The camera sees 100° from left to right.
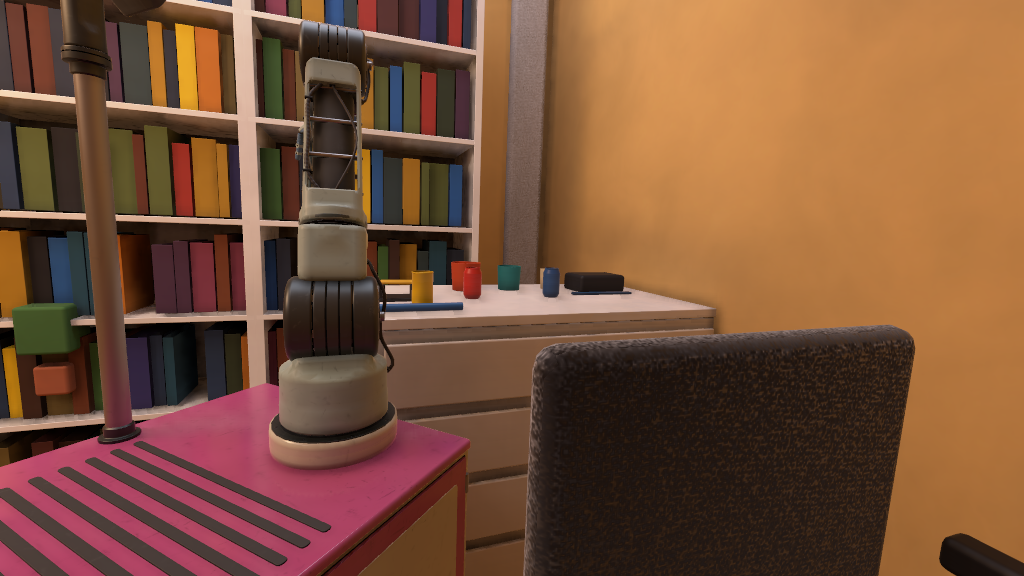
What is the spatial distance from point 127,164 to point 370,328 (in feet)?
4.09

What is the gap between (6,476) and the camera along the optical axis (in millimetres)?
569

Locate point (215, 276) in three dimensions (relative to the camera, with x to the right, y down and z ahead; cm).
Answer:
(-97.4, -3.8, 142.0)

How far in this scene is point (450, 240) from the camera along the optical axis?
1.95 meters

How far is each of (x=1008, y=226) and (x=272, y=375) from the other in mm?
1867

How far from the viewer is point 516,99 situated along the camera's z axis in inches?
86.72

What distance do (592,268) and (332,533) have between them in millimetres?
1548

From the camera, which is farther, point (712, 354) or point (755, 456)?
point (755, 456)

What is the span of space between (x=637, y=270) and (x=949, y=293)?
889 mm

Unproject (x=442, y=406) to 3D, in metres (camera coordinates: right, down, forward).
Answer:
(-0.162, 0.276, 1.006)

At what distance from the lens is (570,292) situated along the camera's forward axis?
145.5 centimetres

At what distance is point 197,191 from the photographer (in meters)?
1.37

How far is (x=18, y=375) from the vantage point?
127.2cm

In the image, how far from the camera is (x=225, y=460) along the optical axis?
62.6cm

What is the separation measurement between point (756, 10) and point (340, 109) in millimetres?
1065

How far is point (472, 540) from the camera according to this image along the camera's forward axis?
1080mm

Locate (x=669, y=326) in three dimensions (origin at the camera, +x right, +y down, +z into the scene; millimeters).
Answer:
(434, 106, 1192)

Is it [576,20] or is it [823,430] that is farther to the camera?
[576,20]

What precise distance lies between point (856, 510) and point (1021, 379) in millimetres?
435

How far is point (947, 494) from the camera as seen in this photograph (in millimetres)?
751

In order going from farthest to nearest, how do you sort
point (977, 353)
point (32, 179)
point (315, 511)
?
point (32, 179) > point (977, 353) > point (315, 511)

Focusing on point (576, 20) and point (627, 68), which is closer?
point (627, 68)

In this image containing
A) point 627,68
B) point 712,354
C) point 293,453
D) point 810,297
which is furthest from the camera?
point 627,68
